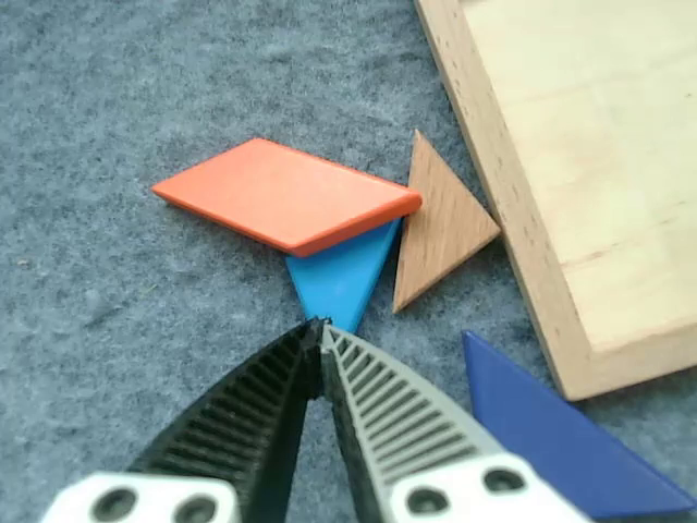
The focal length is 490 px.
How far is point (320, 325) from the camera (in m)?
0.119
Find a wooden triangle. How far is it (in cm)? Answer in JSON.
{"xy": [451, 226], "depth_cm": 12.0}
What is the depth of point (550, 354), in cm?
11.7
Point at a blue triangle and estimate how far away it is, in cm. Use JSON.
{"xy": [601, 476], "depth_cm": 10.8}
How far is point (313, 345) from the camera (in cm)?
10.9
